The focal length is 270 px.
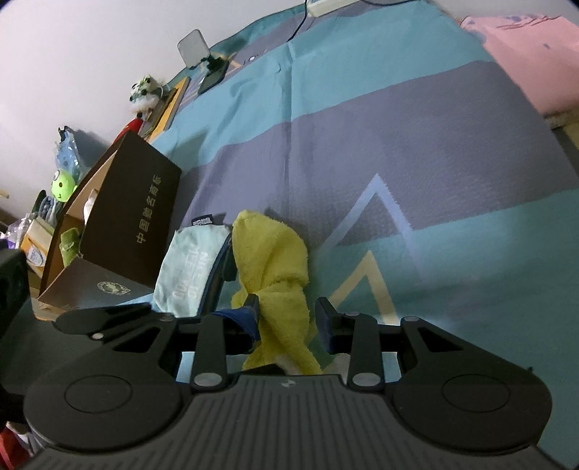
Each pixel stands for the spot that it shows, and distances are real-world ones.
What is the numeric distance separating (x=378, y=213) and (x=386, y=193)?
0.017 meters

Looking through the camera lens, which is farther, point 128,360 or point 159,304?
point 159,304

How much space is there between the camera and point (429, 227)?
0.159 m

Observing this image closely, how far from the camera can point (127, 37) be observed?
1.495 ft

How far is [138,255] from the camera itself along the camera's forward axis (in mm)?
270

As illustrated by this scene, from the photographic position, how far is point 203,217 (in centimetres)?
26.7

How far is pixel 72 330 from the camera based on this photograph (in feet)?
0.407

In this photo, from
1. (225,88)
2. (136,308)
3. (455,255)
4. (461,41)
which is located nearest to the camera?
(455,255)

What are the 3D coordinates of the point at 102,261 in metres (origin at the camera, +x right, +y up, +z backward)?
(-0.191, -0.025, -0.225)

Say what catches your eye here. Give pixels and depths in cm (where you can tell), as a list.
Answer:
- yellow cloth (274, 260): 17.2 cm
- pink pillow (524, 54)

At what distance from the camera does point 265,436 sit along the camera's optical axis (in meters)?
0.043

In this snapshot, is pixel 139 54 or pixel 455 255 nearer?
pixel 455 255

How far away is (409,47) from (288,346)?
330 millimetres

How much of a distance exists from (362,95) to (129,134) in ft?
0.961

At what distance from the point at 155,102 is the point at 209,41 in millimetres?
225

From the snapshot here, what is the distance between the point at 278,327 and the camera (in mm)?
137

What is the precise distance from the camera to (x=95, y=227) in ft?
0.745

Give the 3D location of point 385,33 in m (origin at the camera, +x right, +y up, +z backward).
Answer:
(0.128, 0.270, -0.266)
